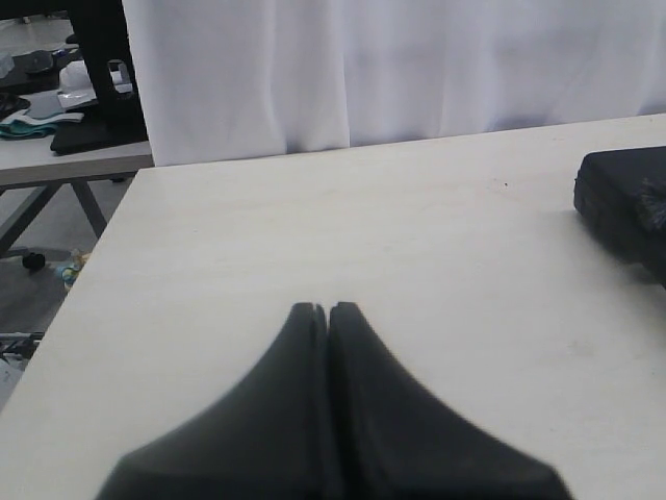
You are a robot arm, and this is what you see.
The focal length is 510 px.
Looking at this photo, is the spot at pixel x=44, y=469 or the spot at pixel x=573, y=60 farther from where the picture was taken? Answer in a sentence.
The spot at pixel x=573, y=60 is the farther one.
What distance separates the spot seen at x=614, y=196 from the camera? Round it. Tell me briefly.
16 inches.
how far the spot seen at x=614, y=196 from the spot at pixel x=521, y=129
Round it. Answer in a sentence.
The distance is about 12 inches.
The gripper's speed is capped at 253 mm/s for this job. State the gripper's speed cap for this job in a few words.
253 mm/s
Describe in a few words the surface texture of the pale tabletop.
Smooth and plain
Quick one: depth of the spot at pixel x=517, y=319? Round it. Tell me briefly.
Roughly 15 inches.
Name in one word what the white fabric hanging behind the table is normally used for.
Screening
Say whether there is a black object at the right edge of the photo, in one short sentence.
Yes, there is a black object at the right edge.
